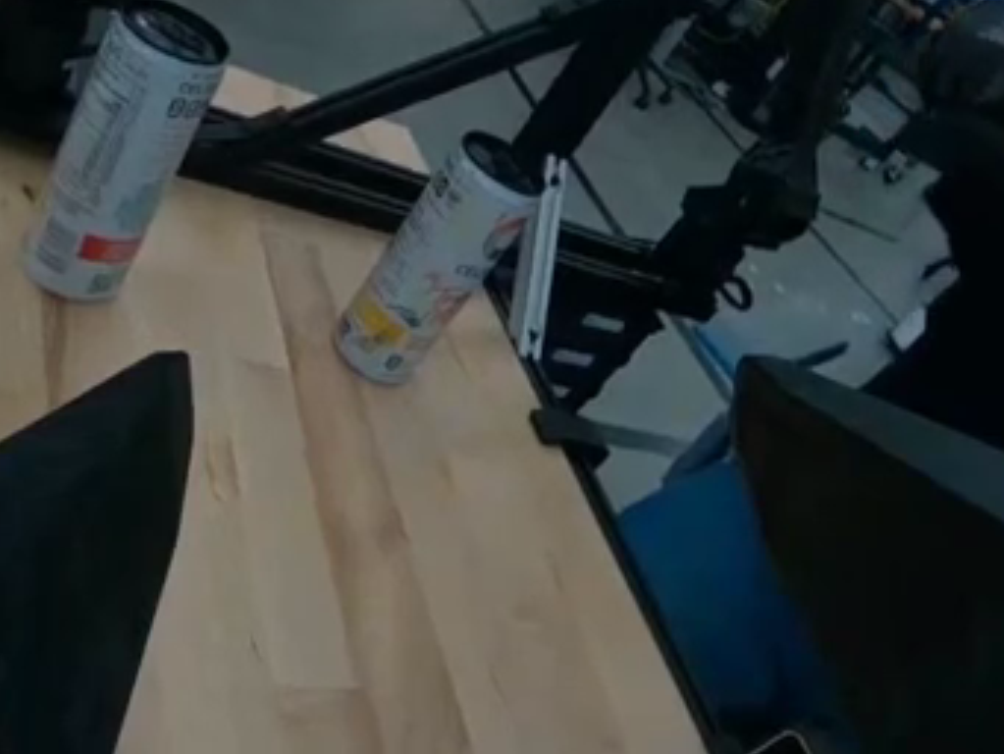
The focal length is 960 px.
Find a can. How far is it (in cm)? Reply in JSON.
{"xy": [163, 54], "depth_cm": 42.8}
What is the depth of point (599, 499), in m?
0.612
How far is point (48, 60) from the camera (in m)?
0.575
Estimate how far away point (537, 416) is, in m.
0.638
